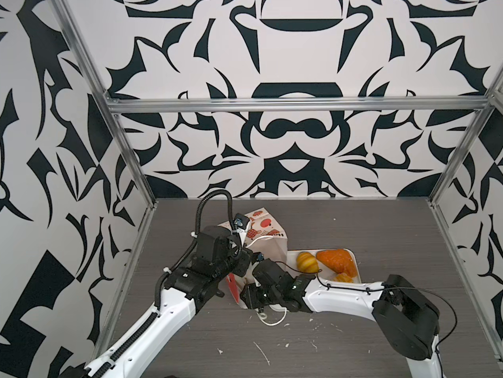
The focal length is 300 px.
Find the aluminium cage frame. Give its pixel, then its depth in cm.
(494, 103), 90.2 cm
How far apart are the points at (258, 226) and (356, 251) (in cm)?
36.6
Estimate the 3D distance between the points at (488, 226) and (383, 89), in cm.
54.7
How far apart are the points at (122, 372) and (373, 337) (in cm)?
67.4
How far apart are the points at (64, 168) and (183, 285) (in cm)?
52.0
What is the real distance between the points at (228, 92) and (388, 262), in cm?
77.4
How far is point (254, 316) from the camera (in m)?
0.92
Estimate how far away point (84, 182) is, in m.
0.87
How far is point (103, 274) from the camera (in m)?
0.96
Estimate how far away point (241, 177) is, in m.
1.19
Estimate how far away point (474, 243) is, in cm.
103.6
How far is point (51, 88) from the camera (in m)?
0.74
